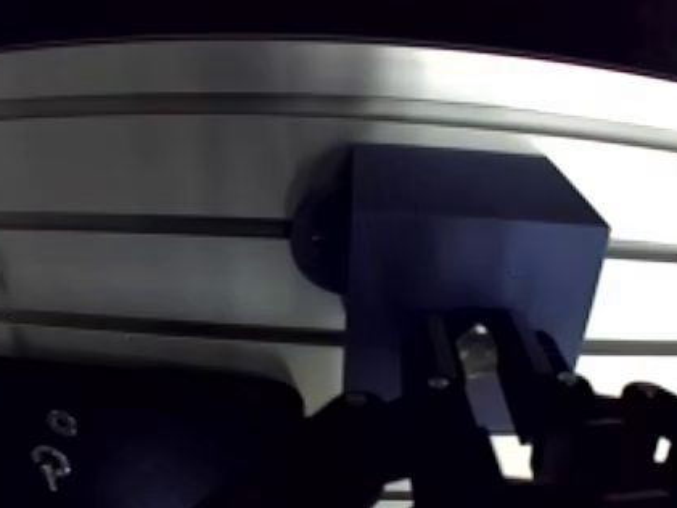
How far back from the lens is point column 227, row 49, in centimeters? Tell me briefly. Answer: Seen from the camera, point column 227, row 49 lies at a depth of 21.4 cm.
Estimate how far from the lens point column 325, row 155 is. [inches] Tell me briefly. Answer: From where the picture was taken, point column 325, row 155 is about 9.1 in away.
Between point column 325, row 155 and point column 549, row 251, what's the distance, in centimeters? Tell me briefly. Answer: The estimated distance from point column 549, row 251 to point column 325, row 155 is 9.7 cm.
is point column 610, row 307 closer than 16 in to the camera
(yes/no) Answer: Yes
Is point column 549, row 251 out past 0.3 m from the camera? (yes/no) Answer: No
